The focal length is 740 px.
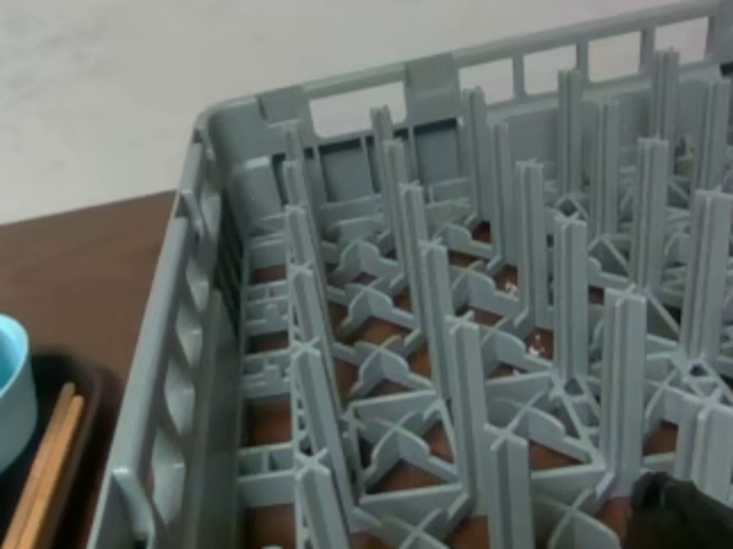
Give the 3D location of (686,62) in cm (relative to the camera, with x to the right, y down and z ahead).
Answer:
(18.4, -12.4, 46.5)

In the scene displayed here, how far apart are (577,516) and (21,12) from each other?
502mm

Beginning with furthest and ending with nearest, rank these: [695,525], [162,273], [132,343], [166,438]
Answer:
[132,343] → [162,273] → [166,438] → [695,525]

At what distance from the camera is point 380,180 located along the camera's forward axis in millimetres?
472

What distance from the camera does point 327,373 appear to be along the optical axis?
0.956 feet

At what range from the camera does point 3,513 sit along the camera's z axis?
1.057 feet

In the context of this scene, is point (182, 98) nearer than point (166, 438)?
No

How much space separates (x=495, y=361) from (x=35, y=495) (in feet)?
0.743

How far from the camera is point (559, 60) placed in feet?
1.626

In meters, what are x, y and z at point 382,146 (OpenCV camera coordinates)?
(0.008, -0.078, 0.458)

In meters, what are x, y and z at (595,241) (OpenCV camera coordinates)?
(0.125, -0.018, 0.435)

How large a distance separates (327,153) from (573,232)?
8.12 inches

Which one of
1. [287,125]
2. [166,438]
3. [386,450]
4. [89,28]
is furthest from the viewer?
[89,28]

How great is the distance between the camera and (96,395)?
15.17 inches

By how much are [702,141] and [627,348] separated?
0.651 ft

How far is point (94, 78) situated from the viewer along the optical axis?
21.69 inches

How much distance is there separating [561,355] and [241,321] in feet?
0.534

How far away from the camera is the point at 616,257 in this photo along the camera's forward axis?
16.51 inches

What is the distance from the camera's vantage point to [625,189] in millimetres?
442

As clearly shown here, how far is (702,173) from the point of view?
42.8 centimetres

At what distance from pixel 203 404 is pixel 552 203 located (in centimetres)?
26.6

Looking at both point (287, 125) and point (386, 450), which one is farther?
point (287, 125)

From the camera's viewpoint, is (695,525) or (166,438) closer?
(695,525)
